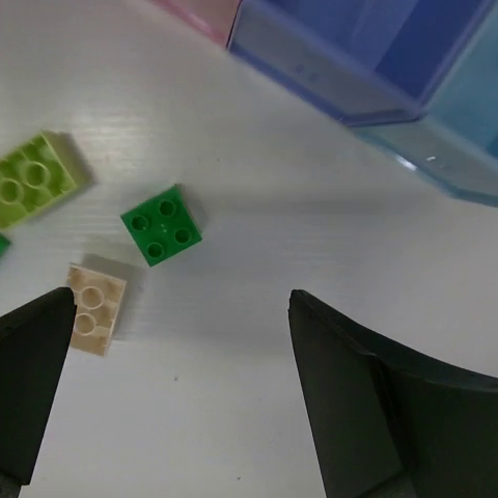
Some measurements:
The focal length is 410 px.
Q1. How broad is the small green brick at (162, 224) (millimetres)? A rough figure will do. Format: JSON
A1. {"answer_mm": 32}

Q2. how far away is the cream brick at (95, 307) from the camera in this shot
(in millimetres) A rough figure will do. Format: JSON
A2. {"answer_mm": 216}

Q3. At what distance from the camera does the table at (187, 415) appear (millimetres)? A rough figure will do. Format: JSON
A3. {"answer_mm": 256}

